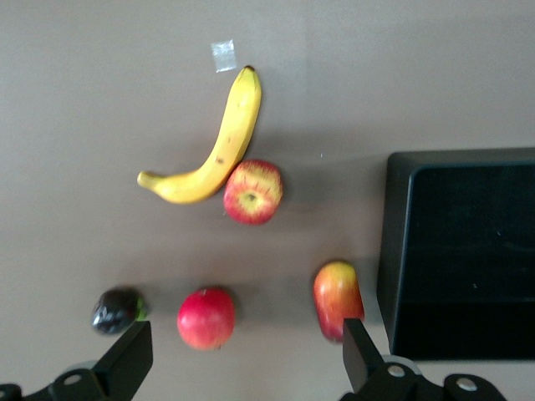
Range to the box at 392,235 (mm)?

Approx. 372 millimetres

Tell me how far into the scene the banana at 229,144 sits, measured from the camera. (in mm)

Approx. 362 millimetres

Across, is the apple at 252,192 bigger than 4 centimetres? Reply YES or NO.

YES

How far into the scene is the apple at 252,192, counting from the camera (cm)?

Approx. 35 centimetres

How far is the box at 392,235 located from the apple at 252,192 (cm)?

Approx. 17 centimetres

